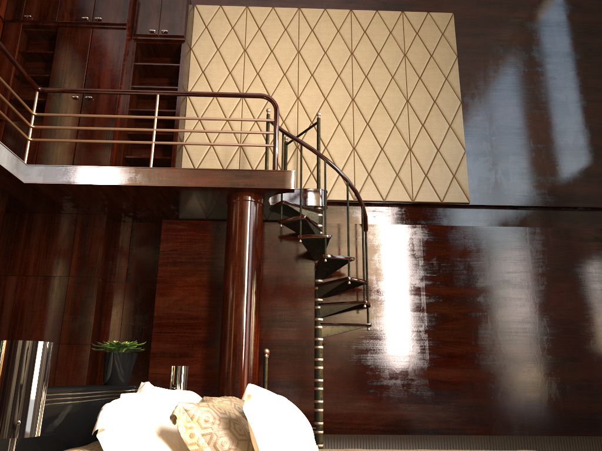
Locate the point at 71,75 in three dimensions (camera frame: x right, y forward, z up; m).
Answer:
(-2.29, 5.20, 1.50)

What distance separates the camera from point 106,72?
5225mm

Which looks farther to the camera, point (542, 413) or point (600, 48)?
point (600, 48)

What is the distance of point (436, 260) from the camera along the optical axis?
4.66m

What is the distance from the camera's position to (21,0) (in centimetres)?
538

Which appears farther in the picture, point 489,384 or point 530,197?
point 530,197

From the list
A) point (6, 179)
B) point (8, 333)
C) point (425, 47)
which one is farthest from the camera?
point (425, 47)

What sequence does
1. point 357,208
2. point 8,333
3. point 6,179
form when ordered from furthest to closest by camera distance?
1. point 357,208
2. point 8,333
3. point 6,179

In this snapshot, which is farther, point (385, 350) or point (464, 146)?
point (464, 146)

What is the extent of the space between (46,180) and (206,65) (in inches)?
91.7

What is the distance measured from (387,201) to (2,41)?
13.8 feet

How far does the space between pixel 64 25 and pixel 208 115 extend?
1.70 meters

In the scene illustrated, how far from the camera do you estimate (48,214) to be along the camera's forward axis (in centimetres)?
498

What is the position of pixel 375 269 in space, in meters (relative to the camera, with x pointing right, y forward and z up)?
(0.66, 4.62, -0.39)

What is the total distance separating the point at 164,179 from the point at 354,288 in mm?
1819

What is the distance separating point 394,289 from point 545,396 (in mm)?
1522

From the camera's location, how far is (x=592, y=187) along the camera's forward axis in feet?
18.2

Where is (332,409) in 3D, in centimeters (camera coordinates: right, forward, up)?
(26, 427, -151)

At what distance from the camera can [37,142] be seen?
498cm

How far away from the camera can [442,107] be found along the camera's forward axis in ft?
18.8

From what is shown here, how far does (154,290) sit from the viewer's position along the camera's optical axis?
504 cm

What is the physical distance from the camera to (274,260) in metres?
4.61

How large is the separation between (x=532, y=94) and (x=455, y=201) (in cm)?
164
